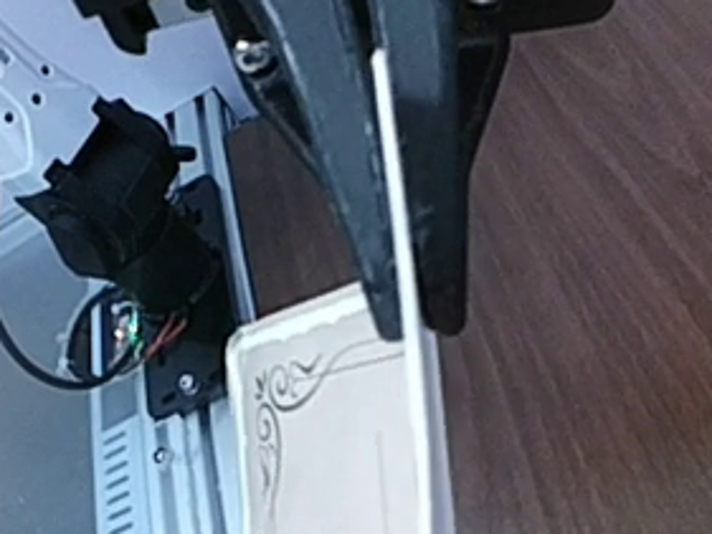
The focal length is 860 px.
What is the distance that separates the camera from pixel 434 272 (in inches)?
3.66

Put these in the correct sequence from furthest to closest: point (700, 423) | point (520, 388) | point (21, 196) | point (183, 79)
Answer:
1. point (183, 79)
2. point (21, 196)
3. point (520, 388)
4. point (700, 423)

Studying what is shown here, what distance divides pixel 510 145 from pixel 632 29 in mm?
126

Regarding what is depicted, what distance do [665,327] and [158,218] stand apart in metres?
0.294

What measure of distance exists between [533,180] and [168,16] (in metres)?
0.369

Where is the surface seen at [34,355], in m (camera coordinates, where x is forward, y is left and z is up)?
(0.607, 0.239, -0.063)

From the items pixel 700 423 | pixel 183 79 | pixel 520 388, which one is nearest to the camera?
pixel 700 423

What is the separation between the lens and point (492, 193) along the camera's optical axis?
1.679 feet

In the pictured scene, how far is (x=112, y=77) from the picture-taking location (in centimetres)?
68.2

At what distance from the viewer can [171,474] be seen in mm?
483

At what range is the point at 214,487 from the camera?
46.5cm

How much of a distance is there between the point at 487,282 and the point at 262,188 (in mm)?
204

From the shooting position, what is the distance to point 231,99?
27.86 inches

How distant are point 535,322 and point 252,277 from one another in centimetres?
19.8

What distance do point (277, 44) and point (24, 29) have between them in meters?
0.611

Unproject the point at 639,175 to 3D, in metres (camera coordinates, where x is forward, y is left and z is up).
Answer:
(0.473, -0.161, 0.054)

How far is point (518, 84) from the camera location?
1.843 ft

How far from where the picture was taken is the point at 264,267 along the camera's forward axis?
55.8 centimetres

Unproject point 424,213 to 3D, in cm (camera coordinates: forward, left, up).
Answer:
(9.2, -0.7, 0.6)

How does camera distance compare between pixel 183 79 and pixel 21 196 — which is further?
pixel 183 79

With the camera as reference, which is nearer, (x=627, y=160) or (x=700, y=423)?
(x=700, y=423)

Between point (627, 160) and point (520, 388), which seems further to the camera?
point (627, 160)

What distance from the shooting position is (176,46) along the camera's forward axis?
0.675 metres
